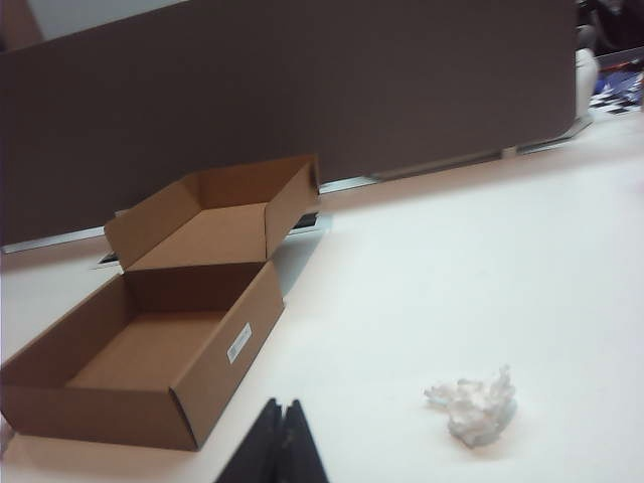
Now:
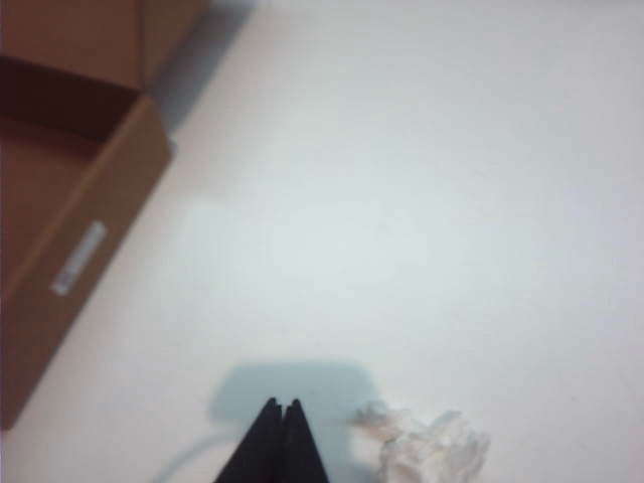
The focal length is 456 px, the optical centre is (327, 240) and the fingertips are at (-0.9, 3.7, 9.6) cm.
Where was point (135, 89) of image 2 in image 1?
[262, 261]
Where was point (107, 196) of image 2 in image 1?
[253, 311]
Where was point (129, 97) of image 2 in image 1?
[259, 265]
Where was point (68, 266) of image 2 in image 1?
[235, 345]
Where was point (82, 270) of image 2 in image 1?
[241, 353]
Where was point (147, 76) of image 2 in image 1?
[269, 253]
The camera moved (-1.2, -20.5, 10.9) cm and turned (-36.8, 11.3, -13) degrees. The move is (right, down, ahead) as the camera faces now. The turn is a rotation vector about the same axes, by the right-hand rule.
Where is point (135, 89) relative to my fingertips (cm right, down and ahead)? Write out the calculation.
Match in image 1: (262, 261)
Lens distortion: small
With the camera's turn undone = (262, 261) rotated by (36.8, -11.3, 13) degrees = (174, -111)
Parallax in y = -111 - 89 = -200 px
Pixels from centre = -111 - 240 = -351 px
Depth = (focal length * move down - pixels from centre * move ahead) / parallax = (456 * (-20.5) - (-351) * 10.9) / (-200) = (-9348 - (-3825.9)) / (-200) = -5522.1 / (-200) = 27.6 cm
Right of the camera = (x - centre x) * depth / focal length = (135 - 327) * 27.6 / 456 = -11.6 cm
Down from the camera = (y - centre y) * depth / focal length = (89 - 240) * 27.6 / 456 = -9.1 cm
Offset = (right, down, depth) - fingertips = (-11.6, -9.1, 27.6) - (-0.9, 3.7, 9.6) = (-10.7, -12.8, 18.0) cm
Between the fingers? no
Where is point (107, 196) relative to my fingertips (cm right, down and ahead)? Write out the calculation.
Match in image 1: (253, 311)
Lens distortion: small
With the camera's turn undone = (253, 311) rotated by (36.8, -11.3, 13) degrees = (158, -42)
Parallax in y = -42 - 196 = -238 px
Pixels from centre = -42 - 240 = -282 px
Depth = (focal length * move down - pixels from centre * move ahead) / parallax = (456 * (-20.5) - (-282) * 10.9) / (-238) = (-9348 - (-3073.8)) / (-238) = -6274.2 / (-238) = 26.4 cm
Right of the camera = (x - centre x) * depth / focal length = (107 - 327) * 26.4 / 456 = -12.7 cm
Down from the camera = (y - centre y) * depth / focal length = (196 - 240) * 26.4 / 456 = -2.5 cm
Offset = (right, down, depth) - fingertips = (-12.7, -2.5, 26.4) - (-0.9, 3.7, 9.6) = (-11.8, -6.2, 16.8) cm
Between the fingers? no
